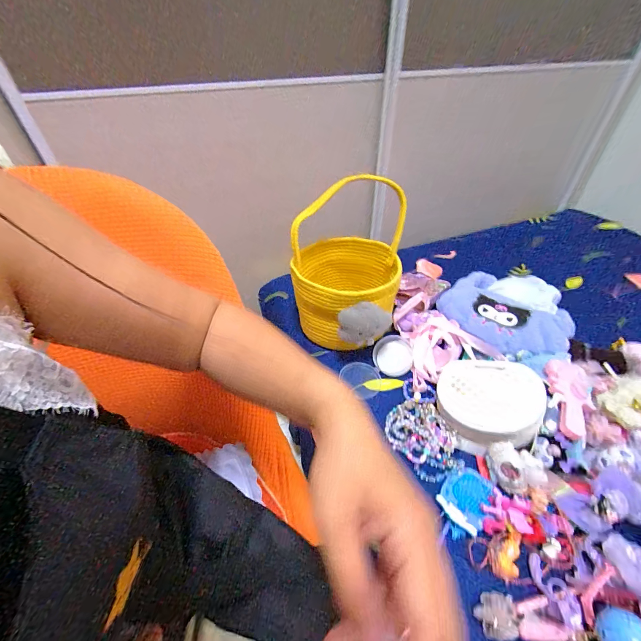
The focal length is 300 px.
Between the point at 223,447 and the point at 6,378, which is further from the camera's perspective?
the point at 223,447

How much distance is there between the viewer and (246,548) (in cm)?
32.8

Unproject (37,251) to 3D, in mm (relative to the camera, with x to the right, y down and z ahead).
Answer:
(-200, -48, 215)

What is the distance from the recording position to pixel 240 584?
308 mm

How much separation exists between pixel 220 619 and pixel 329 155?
111.2cm

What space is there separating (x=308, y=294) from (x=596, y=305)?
714mm

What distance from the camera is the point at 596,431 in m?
0.456

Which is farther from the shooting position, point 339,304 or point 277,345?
point 339,304

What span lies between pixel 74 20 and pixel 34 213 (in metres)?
0.593

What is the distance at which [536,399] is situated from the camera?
0.459 meters

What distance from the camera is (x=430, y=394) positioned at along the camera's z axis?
0.564 m

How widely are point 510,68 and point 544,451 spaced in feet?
2.683

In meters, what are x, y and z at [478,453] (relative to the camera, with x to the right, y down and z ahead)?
(0.249, 0.209, 0.481)

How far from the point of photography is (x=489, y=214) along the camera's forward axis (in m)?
1.483

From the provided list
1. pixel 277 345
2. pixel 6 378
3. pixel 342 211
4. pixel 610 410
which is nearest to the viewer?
pixel 6 378

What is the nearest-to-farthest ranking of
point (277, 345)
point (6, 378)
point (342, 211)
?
point (6, 378) → point (277, 345) → point (342, 211)

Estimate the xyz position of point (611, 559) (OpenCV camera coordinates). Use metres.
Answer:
(0.337, 0.277, 0.353)

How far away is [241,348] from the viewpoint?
289 millimetres

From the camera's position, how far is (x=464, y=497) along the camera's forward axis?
441 millimetres

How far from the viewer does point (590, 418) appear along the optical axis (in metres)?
0.471

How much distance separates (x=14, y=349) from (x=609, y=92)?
1.323 meters

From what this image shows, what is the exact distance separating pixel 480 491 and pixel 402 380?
0.723 ft

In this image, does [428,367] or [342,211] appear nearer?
[428,367]
